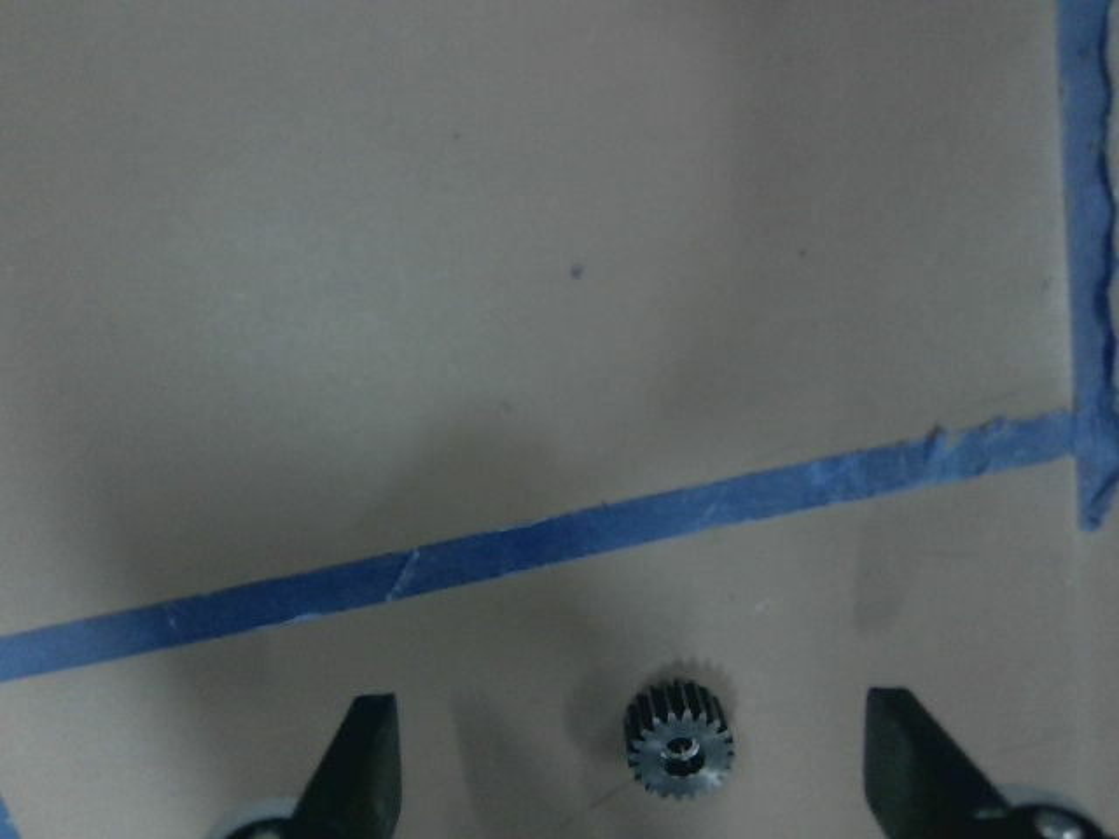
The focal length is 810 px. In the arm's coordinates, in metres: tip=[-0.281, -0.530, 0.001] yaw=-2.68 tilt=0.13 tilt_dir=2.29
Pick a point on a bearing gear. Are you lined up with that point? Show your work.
Bearing gear: at (677, 755)
Spot straight below the gripper: (621, 682)
Gap right in the picture ≈ 0.010 m
Gap up in the picture ≈ -0.014 m
Picture right, in the arm's axes = (cos(yaw), sin(yaw)) = (cos(-2.68), sin(-2.68)) = (-0.895, -0.445)
Picture up, in the arm's axes = (-sin(yaw), cos(yaw)) = (0.445, -0.895)
Move = gap right × picture right + gap up × picture up = 0.010 × (-0.895, -0.445) + (-0.014) × (0.445, -0.895) = (-0.015, 0.008) m
Target = tip + move = (-0.281, -0.530) + (-0.015, 0.008) = (-0.296, -0.522) m
Length of the move = √((-0.015)² + 0.008²) = 0.017 m
Lined up (within 0.02 m)? 0.017 < 0.02, so yes
